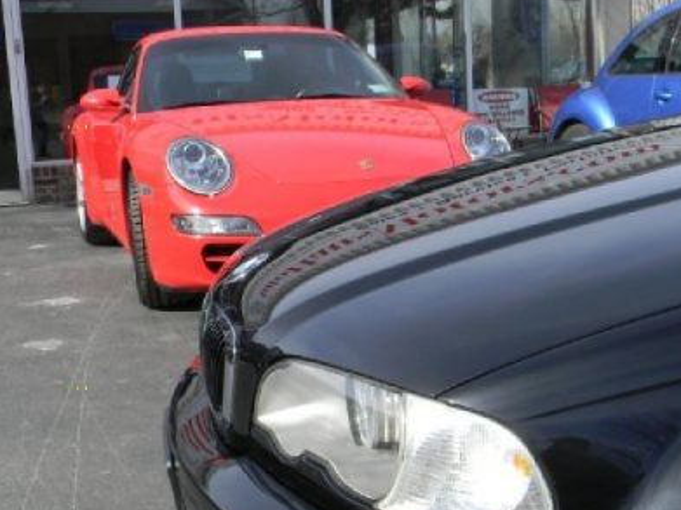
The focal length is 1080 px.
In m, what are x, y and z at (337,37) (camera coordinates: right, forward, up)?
(-0.02, 6.56, 1.30)

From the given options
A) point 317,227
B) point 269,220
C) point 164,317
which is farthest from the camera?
point 164,317

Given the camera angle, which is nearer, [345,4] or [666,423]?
[666,423]

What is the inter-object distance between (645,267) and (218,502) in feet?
2.61

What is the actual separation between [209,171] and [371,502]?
340 centimetres

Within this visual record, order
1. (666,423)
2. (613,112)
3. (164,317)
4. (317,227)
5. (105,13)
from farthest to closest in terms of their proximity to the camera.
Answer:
1. (105,13)
2. (613,112)
3. (164,317)
4. (317,227)
5. (666,423)

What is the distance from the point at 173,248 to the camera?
4901 millimetres

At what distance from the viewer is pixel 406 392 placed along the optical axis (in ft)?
5.07

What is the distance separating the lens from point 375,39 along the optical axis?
1183cm

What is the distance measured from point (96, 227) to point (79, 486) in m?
4.75

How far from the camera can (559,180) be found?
2.27 m

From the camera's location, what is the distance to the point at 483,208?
7.12ft

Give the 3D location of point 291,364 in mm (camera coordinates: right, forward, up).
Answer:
(-79, 1787, -181)

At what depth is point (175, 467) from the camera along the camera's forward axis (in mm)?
2149

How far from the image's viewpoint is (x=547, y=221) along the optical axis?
194 cm

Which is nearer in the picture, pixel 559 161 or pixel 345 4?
pixel 559 161

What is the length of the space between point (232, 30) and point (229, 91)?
26.4 inches

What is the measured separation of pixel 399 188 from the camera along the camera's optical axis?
8.64 ft

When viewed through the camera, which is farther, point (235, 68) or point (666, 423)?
point (235, 68)

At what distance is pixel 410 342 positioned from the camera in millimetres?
1612

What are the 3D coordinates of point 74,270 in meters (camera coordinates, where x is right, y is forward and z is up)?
(-1.70, 7.10, -0.11)

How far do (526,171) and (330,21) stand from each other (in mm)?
9334

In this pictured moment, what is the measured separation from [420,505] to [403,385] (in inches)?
6.8
